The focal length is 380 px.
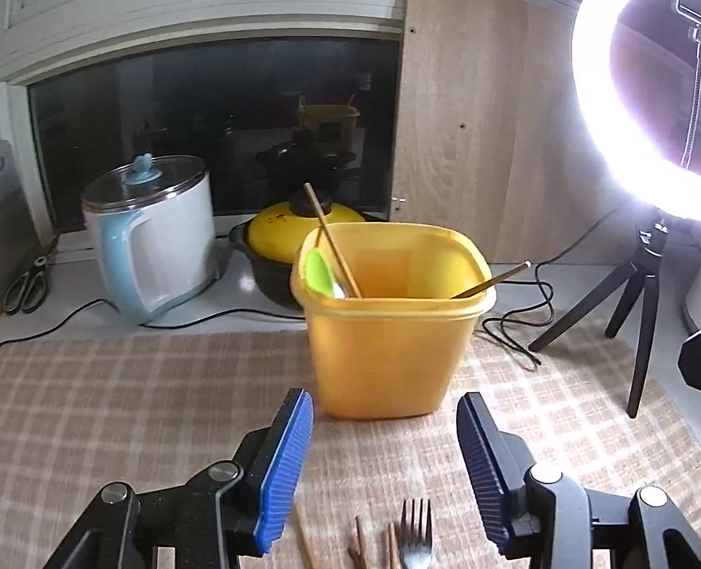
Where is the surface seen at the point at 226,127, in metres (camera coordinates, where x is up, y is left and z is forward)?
(0.237, 0.190, 0.522)

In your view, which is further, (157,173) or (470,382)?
(157,173)

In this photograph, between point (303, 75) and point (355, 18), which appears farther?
point (303, 75)

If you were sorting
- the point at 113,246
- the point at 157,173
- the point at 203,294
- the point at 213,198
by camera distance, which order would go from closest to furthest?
the point at 113,246 → the point at 157,173 → the point at 203,294 → the point at 213,198

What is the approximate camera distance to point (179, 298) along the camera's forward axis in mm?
433

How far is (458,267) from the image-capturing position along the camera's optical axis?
0.317 metres

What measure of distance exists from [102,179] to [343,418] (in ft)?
1.382

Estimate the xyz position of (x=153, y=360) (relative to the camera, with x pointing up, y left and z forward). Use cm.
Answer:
(-7.9, 21.2, 36.4)

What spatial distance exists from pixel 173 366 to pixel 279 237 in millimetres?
178

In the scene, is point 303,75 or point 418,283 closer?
point 418,283

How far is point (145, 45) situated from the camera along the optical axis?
398 mm

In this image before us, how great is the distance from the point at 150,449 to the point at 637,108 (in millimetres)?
515

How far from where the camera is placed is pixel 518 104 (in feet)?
1.468

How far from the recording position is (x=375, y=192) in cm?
61.6

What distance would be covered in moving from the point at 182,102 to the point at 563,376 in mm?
628

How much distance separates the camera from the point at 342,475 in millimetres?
277

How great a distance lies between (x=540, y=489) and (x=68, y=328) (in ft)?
1.714

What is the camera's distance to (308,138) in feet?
1.809

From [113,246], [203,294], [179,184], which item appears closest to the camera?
[113,246]

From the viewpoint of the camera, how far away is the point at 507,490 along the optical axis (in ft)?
0.218

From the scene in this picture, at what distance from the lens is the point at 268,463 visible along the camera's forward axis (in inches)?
3.00

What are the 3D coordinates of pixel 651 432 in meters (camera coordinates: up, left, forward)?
(-0.158, -0.324, 0.294)

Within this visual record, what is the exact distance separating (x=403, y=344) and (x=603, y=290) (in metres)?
0.239
